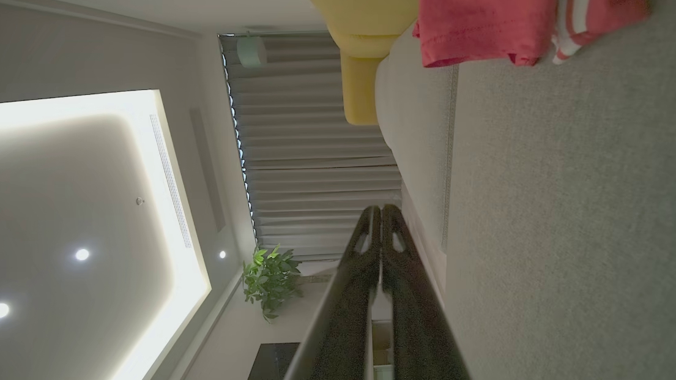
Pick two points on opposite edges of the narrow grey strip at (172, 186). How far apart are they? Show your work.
Physical size ≈ 139.7 cm
Endpoints: (152, 113), (189, 247)
Apparent size = √((189 - 152)² + (247 - 113)²) = 139 px
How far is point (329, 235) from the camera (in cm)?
409.9
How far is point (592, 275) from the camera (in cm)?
14.4
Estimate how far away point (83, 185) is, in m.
2.075
